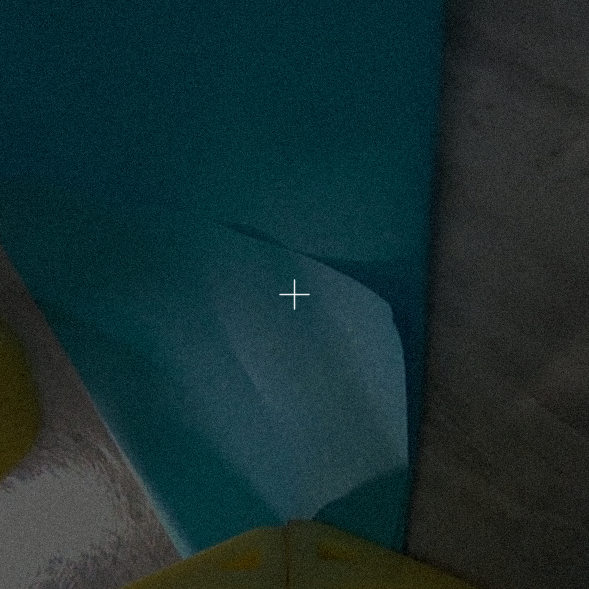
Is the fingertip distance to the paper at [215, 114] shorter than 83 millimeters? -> Yes
